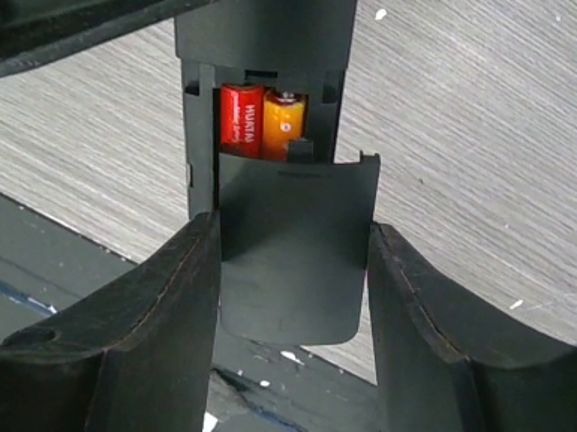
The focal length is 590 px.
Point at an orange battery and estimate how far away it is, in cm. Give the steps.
Pixel: (284, 110)
Endpoints: (279, 159), (285, 93)
Span in the image = sqrt((285 - 279)^2 + (159 - 93)^2) = 66 px
Real span ≈ 1.6 cm
Depth = focal length * real span / span in the image = 590 * 1.6 / 66 = 14.3 cm
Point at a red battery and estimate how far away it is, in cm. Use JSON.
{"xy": [240, 102], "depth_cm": 13.2}
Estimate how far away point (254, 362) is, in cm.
36.3
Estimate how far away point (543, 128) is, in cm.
29.2
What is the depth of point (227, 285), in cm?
15.3
